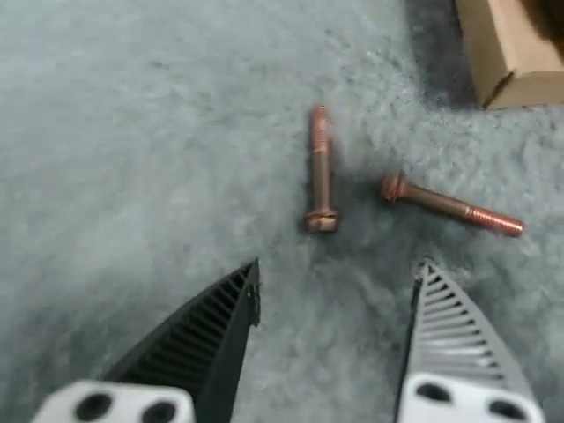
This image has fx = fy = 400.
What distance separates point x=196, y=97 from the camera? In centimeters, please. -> Roughly 25.7 centimeters.
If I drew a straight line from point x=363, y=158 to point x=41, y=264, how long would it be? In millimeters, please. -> Roughly 205 millimeters.
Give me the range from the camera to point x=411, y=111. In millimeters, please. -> Roughly 234 millimeters.
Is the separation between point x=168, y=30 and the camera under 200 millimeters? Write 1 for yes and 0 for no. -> 0
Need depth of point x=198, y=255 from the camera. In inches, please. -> Roughly 9.2 inches.
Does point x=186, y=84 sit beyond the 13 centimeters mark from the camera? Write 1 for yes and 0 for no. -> 1
